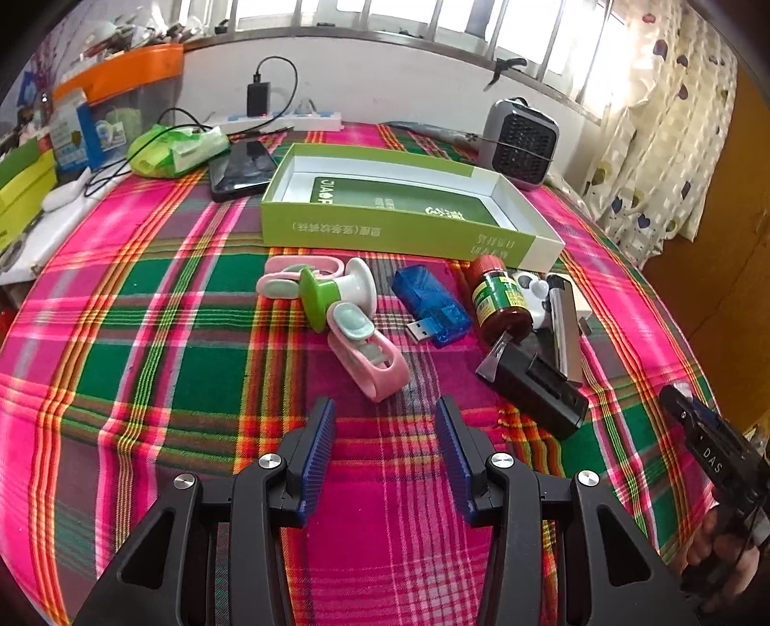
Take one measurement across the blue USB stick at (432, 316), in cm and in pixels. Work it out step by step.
Real size ≈ 5.3 cm
Edge pixels: (394, 275), (455, 341)
Apparent size = √((455 − 394)² + (341 − 275)²) = 90 px
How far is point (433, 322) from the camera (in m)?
0.160
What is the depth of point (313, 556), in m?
0.085
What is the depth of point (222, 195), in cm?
22.2
